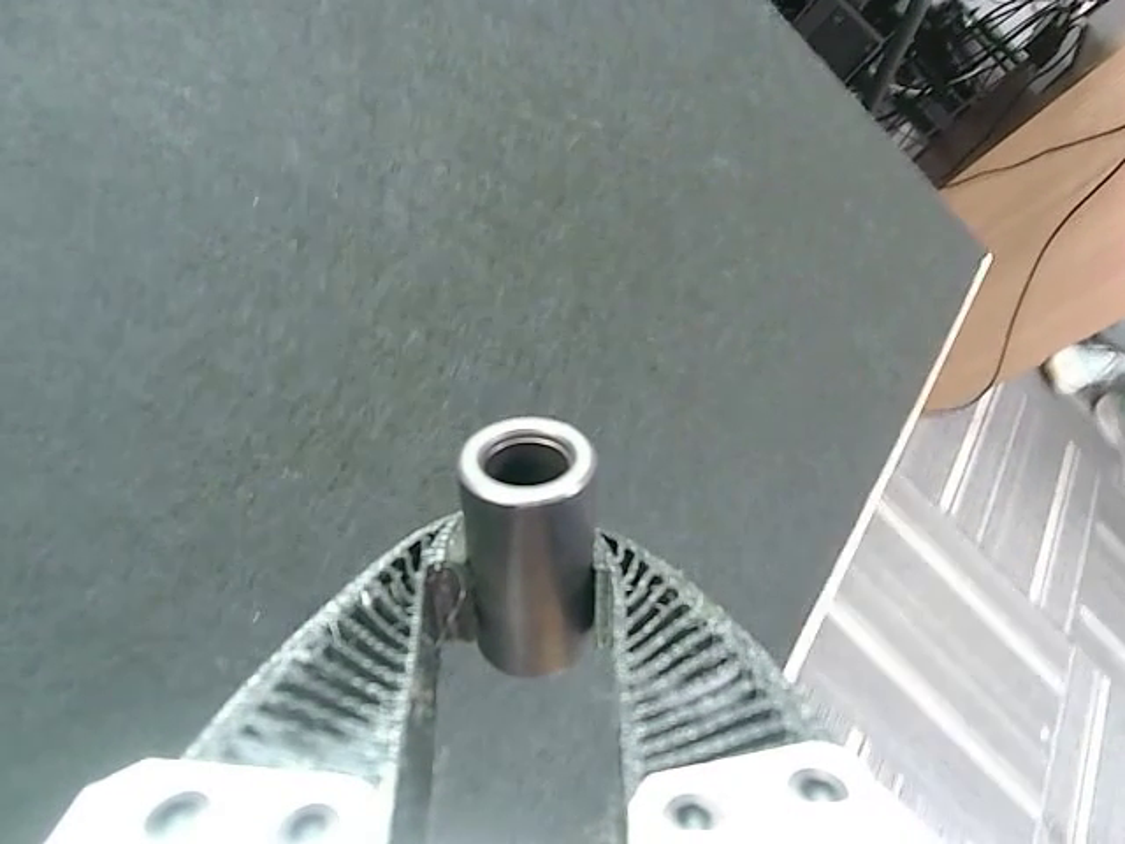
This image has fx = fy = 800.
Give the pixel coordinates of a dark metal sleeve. x=529, y=547
